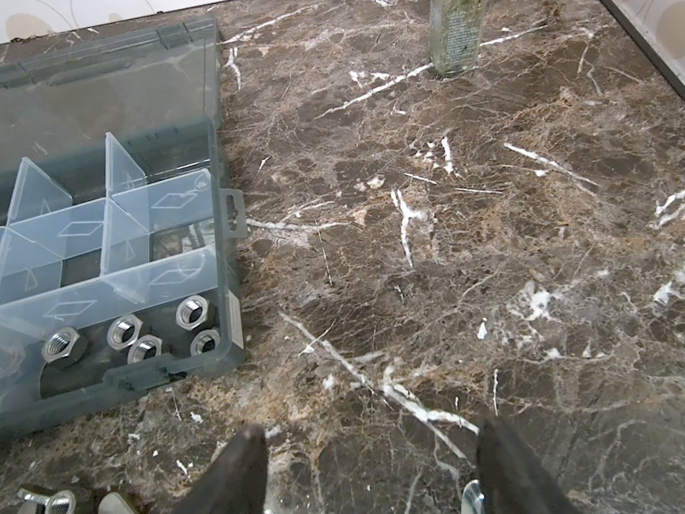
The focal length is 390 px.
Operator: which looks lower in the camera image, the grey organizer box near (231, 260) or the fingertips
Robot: The fingertips are lower in the camera image.
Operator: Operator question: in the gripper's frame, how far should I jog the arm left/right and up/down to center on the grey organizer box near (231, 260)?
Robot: Move the gripper 10.1 centimeters left and 6.5 centimeters down.
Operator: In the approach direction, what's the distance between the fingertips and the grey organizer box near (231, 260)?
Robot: About 18.0 centimeters.
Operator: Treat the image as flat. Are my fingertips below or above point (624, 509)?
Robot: In the image, the fingertips are above point (624, 509).
